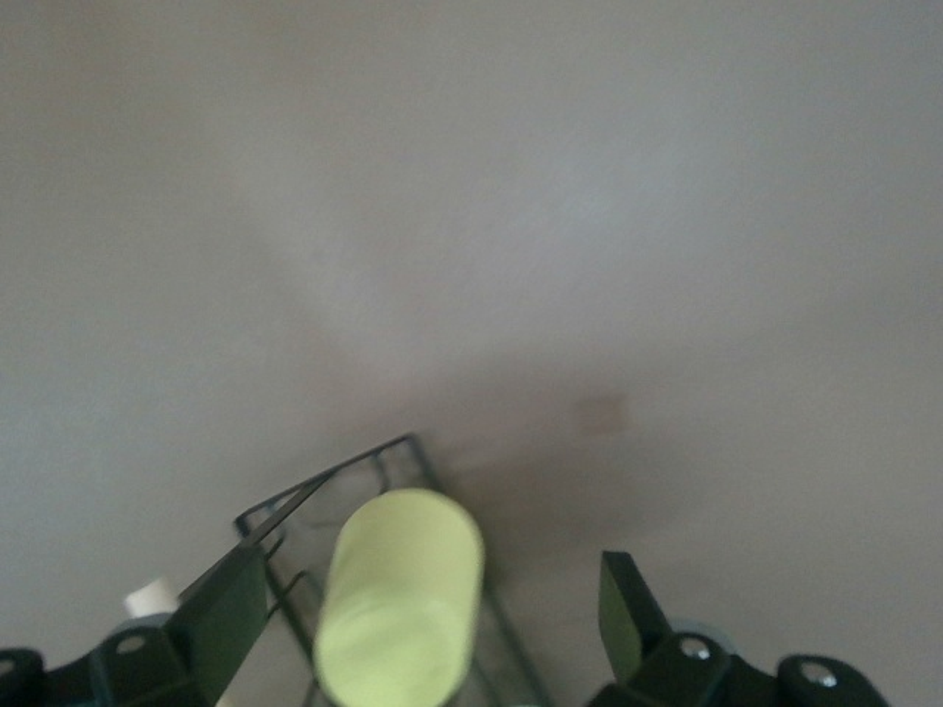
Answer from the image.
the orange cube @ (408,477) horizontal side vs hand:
orange cube not visible
yellow cup pixel:
(398,598)
